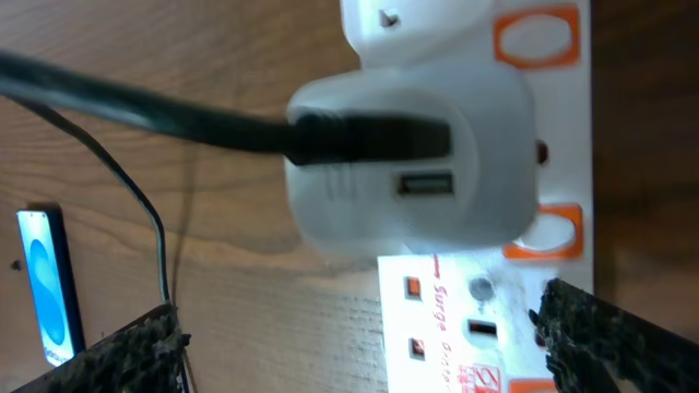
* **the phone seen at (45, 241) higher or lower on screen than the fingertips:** higher
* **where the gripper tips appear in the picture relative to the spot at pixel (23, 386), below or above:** above
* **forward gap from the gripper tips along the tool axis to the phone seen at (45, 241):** 192 mm
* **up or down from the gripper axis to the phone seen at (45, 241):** down
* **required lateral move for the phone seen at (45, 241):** left
